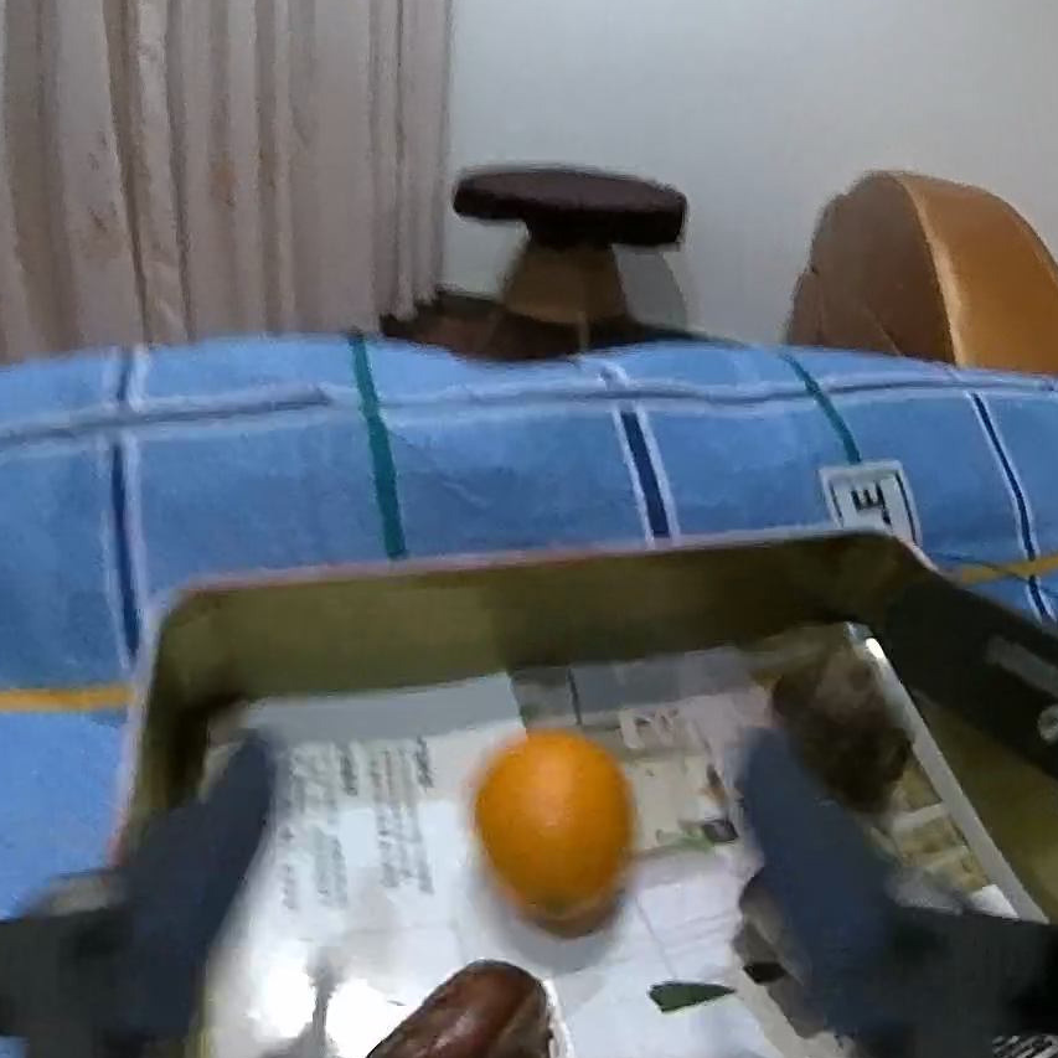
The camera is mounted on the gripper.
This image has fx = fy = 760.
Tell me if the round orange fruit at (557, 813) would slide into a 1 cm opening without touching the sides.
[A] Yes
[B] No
B
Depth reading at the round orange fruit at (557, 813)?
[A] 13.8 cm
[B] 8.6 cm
A
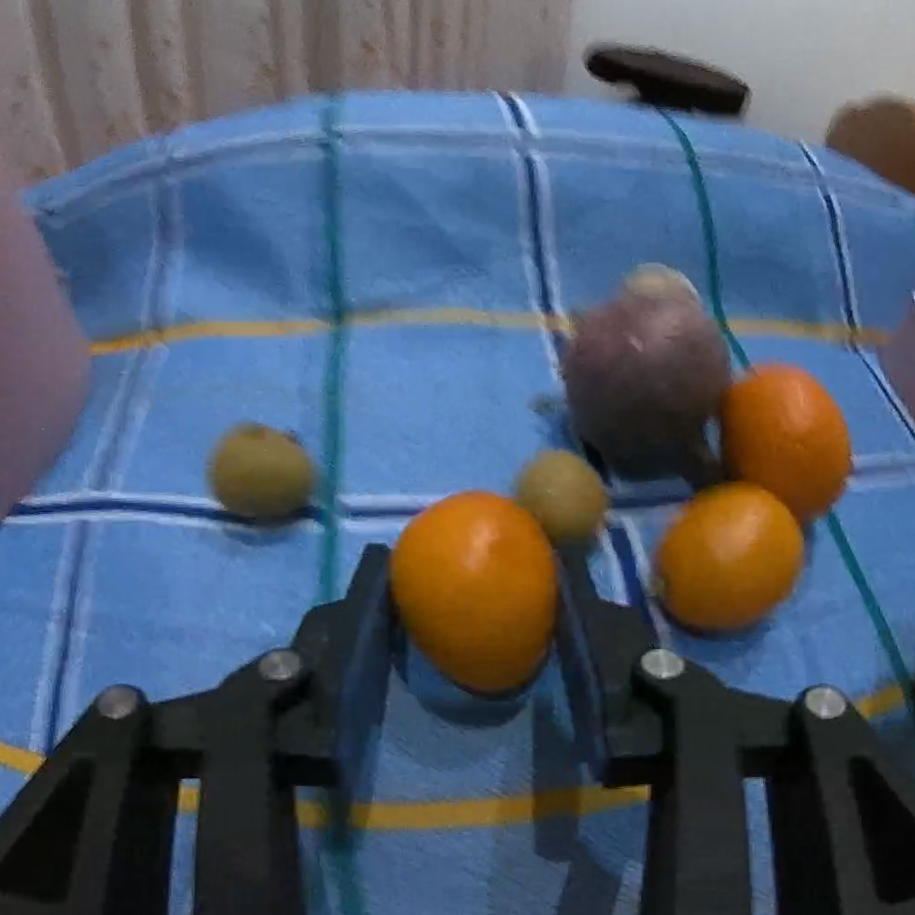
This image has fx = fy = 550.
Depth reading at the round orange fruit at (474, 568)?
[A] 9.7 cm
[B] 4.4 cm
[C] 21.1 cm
A
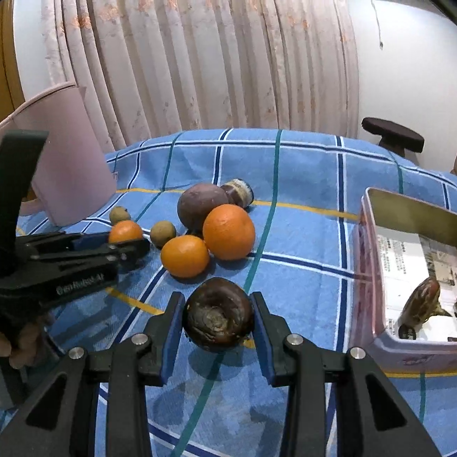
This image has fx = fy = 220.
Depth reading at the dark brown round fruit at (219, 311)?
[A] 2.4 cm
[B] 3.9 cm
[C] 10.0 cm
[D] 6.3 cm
C
